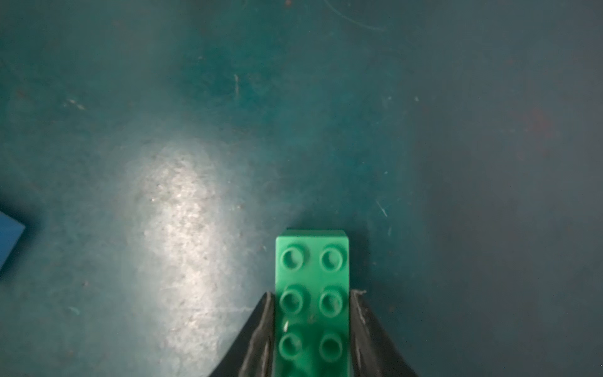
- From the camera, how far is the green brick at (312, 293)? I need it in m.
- 0.086 metres.
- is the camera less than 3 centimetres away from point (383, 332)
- Nope.
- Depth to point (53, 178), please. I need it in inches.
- 4.5 inches.
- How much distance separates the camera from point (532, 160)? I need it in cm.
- 12.6 centimetres.
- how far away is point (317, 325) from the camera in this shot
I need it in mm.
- 84 millimetres.
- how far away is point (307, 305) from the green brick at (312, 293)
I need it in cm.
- 0.5 centimetres.
